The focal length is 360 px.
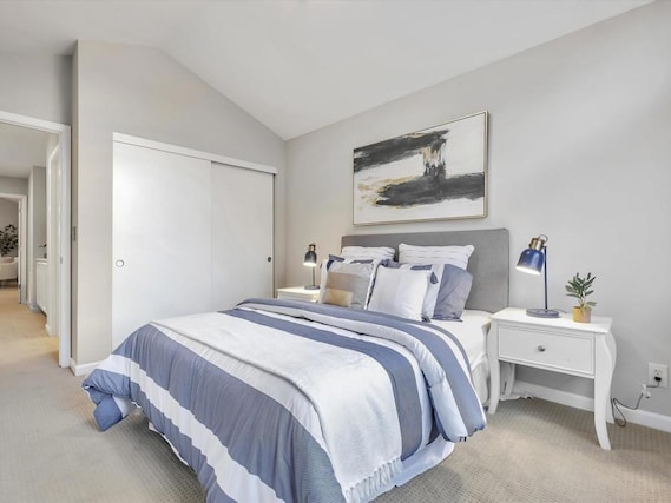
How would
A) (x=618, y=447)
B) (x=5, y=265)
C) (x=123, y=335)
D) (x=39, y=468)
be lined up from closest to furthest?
(x=39, y=468) → (x=618, y=447) → (x=123, y=335) → (x=5, y=265)

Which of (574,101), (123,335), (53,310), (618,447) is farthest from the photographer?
(53,310)

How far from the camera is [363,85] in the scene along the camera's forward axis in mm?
3208

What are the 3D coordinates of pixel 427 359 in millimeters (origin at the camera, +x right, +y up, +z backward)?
(383, -455, -1517)

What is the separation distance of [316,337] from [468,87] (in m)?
2.34

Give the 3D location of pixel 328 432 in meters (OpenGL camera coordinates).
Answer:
(-0.02, -0.56, -1.11)

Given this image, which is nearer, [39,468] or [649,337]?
[39,468]

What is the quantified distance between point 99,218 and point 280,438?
109 inches

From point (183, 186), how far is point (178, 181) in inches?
2.4

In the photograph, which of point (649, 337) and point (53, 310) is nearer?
point (649, 337)

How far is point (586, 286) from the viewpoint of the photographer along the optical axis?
2111 millimetres

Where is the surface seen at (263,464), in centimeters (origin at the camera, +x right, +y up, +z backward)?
(-22, -66, -109)

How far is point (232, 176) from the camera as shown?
156 inches

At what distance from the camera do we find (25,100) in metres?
2.85

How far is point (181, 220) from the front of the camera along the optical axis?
3.49 meters

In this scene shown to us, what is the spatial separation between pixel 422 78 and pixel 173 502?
127 inches

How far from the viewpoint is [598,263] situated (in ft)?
7.59

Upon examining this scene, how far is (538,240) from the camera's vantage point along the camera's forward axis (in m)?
2.18

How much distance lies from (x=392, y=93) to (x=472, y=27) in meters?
0.87

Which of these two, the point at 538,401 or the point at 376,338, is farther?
the point at 538,401

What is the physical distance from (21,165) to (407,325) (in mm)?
7158

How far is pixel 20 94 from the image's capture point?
9.26ft

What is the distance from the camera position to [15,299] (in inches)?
267
